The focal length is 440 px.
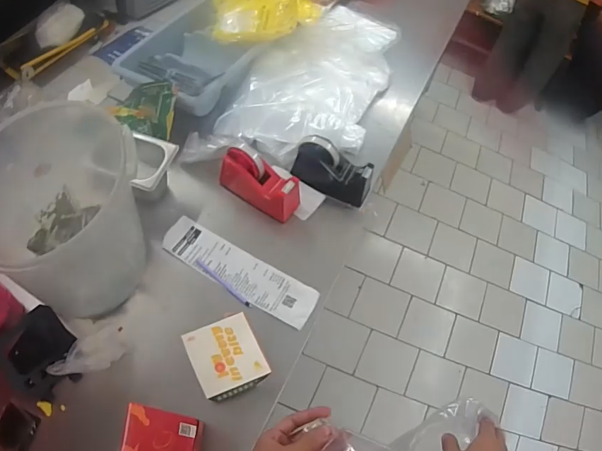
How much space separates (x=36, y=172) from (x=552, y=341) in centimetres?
191.5

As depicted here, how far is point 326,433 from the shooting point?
0.445 meters

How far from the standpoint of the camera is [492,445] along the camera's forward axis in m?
0.449

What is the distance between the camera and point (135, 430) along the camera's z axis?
0.562 meters

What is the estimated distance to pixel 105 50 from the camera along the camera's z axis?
1.170 meters

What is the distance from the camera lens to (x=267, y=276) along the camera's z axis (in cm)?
77.2

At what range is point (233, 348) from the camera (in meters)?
0.649

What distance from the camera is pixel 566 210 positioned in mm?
2004

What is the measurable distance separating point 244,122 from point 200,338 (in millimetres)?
487

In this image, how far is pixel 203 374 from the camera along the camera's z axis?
626 millimetres

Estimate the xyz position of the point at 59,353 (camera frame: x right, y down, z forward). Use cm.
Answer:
(-43.5, 23.0, 66.6)

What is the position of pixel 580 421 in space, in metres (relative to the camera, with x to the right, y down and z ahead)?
(1.129, 0.849, 1.406)

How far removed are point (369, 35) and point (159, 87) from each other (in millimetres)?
627

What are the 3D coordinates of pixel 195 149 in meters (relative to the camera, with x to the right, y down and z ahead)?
(-0.226, -0.158, 0.898)

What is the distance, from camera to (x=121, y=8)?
7.732ft

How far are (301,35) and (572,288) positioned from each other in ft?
5.496
